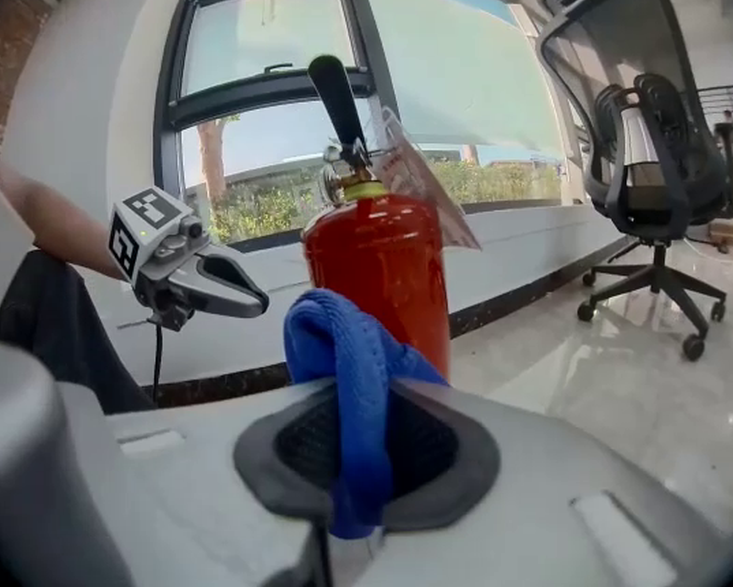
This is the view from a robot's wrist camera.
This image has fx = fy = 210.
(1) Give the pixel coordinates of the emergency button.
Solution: Emergency button not visible
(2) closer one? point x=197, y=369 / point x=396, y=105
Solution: Point x=197, y=369
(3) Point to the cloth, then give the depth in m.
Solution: x=344, y=377, 0.083 m
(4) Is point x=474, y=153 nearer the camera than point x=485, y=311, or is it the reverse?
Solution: Point x=485, y=311
